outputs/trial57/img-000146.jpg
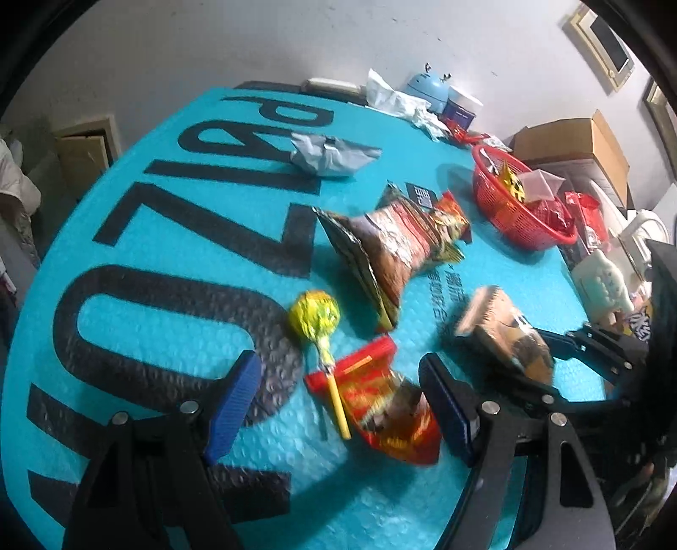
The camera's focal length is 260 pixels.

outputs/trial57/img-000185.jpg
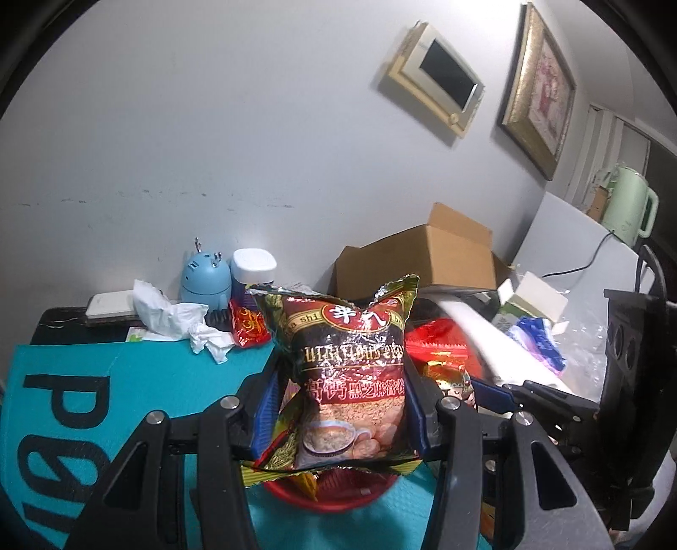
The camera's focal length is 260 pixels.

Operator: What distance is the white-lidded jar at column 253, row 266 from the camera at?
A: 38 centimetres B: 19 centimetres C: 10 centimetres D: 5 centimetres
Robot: A
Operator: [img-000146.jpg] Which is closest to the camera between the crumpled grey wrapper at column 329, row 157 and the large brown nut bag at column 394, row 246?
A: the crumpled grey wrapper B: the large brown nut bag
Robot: B
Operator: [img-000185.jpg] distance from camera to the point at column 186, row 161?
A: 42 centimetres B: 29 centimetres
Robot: B
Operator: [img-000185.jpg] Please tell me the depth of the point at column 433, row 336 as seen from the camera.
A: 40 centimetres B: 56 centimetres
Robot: A
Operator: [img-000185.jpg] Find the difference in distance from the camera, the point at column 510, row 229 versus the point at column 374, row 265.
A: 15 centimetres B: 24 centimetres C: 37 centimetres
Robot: C
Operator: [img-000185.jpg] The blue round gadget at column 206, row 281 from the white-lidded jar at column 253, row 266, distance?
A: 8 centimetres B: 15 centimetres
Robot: A
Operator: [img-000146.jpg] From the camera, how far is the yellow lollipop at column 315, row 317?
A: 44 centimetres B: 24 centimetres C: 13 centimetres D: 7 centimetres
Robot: C
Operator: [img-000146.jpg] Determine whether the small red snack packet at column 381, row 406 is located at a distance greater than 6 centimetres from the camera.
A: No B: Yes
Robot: B
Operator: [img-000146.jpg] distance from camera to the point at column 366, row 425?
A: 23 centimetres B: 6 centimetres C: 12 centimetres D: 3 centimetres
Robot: C
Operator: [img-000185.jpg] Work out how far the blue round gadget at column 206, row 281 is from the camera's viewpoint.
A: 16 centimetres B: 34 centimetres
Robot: B
